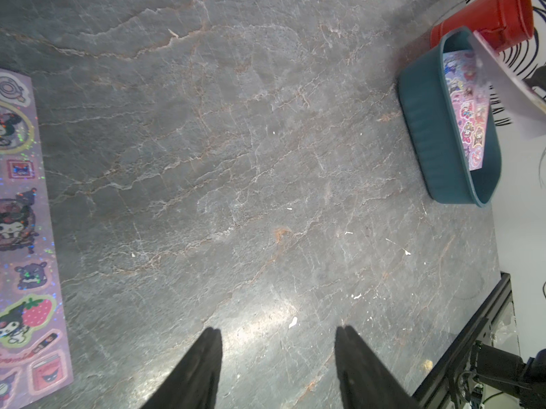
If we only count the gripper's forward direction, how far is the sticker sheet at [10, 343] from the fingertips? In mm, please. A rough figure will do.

16

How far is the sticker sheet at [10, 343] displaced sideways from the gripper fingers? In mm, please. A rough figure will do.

143 left

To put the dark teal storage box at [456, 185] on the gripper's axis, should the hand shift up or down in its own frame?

down

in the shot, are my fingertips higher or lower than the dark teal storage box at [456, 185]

lower

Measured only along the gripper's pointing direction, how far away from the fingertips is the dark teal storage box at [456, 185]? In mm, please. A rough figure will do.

256

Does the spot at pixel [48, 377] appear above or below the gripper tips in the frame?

below

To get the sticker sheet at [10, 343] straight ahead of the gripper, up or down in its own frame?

down

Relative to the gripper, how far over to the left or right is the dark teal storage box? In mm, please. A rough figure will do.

267 right

